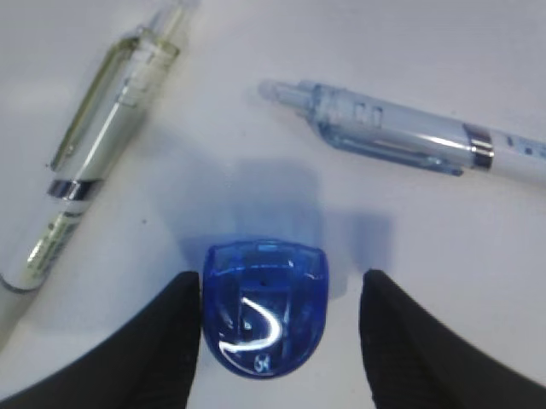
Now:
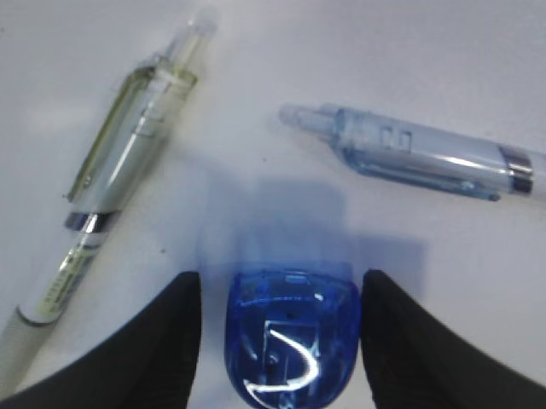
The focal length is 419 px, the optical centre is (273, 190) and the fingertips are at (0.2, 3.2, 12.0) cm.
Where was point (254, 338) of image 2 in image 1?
[229, 305]
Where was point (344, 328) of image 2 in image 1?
[314, 293]
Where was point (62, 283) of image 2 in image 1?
[45, 250]
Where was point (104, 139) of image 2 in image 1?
[87, 108]
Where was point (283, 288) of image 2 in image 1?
[255, 257]
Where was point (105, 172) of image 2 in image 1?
[88, 141]
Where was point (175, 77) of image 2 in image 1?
[158, 49]
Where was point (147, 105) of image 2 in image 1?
[130, 74]
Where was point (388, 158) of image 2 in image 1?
[361, 133]
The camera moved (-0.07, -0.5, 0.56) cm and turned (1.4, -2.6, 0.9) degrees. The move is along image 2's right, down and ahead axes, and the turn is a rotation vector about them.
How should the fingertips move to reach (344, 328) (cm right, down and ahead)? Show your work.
Same point in image 1: (314, 293)
Lens distortion: small
With the camera's turn undone = (314, 293) rotated by (-1.4, 2.6, -0.9) degrees = (335, 304)
Shift in y = 304 - 328 = -24 px
Pixels from centre = 304 - 190 = 114 px
Depth = (focal length · move down - pixels from centre · move ahead) / shift = (419 · (-0.5) - 114 · 0.56) / (-24) = (-209.5 - 63.84) / (-24) = -273.34 / (-24) = 11.4 cm
Right of the camera = (x - centre x) · depth / focal length = (344 - 273) · 11.4 / 419 = 1.9 cm
Down from the camera = (y - centre y) · depth / focal length = (328 - 190) · 11.4 / 419 = 3.8 cm
From the fingertips = (right, down, depth) - fingertips = (1.9, 3.8, 11.4) - (0.2, 3.2, 12.0) = (1.7, 0.6, -0.6) cm
Between the fingers? yes
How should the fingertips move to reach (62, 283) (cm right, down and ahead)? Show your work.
Same point in image 1: (45, 250)
Lens distortion: small
With the camera's turn undone = (45, 250) rotated by (-1.4, 2.6, -0.9) degrees = (69, 262)
Shift in y = 262 - 283 = -21 px
Pixels from centre = 262 - 190 = 72 px
Depth = (focal length · move down - pixels from centre · move ahead) / shift = (419 · (-0.5) - 72 · 0.56) / (-21) = (-209.5 - 40.32) / (-21) = -249.82 / (-21) = 11.9 cm
Right of the camera = (x - centre x) · depth / focal length = (62 - 273) · 11.9 / 419 = -6.0 cm
Down from the camera = (y - centre y) · depth / focal length = (283 - 190) · 11.9 / 419 = 2.6 cm
From the fingertips = (right, down, depth) - fingertips = (-6.0, 2.6, 11.9) - (0.2, 3.2, 12.0) = (-6.2, -0.6, -0.1) cm
Between the fingers? no
